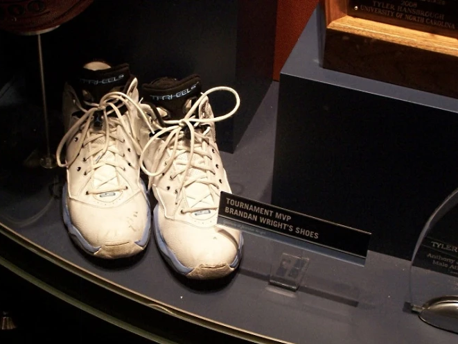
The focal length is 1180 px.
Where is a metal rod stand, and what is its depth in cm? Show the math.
Position in the image: (48, 155)
Opposite edges: (39, 33), (49, 168)
Span in pixels = √((49 − 39)² + (168 − 33)²) = 135 px
Actual span ≈ 21.7 cm
Distance from the camera = focal length × actual span ÷ span in pixels = 1180 × 21.7 ÷ 135 = 189.7 cm
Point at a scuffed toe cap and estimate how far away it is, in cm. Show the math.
Position in the image: (201, 245)
Opposite edges: (161, 236), (238, 252)
Span in pixels = √((238 − 161)² + (252 − 236)²) = 79 px
Actual span ≈ 11.3 cm
Distance from the camera = focal length × actual span ÷ span in pixels = 1180 × 11.3 ÷ 79 = 168.8 cm
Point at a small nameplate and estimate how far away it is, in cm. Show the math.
Position in the image: (292, 225)
Opposite edges: (219, 206), (368, 245)
Span in pixels = √((368 − 219)² + (245 − 206)²) = 154 px
Actual span ≈ 21.3 cm
Distance from the camera = focal length × actual span ÷ span in pixels = 1180 × 21.3 ÷ 154 = 163.2 cm
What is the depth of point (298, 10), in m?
1.98
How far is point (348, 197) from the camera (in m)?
1.74
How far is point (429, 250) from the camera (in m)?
1.66
